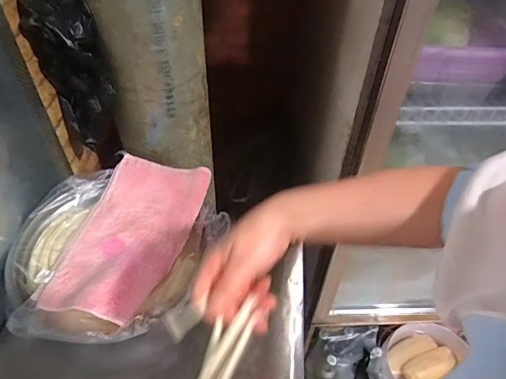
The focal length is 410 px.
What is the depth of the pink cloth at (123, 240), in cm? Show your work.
Endpoints: (36, 307), (209, 169)
Real size ~ 29.8 cm
Size in the image = sqrt((209 - 36)**2 + (307 - 169)**2) = 221 px
Distance = focal length * real size / size in the image = 410 * 29.8 / 221 = 55.3 cm
